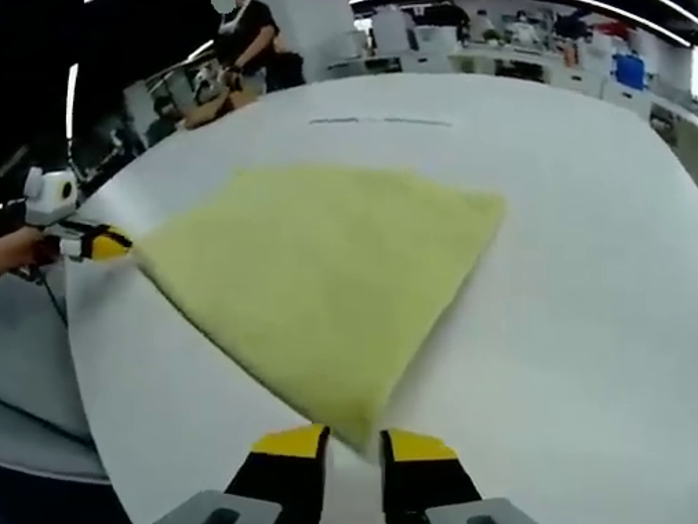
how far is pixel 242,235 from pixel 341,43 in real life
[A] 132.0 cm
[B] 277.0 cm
B
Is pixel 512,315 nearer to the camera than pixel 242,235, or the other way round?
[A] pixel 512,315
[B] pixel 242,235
A
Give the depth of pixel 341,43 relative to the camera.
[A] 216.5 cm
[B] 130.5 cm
A
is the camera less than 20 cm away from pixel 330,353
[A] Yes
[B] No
A
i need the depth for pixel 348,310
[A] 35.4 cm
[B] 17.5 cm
B
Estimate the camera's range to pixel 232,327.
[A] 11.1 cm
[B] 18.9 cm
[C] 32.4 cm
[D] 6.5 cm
B
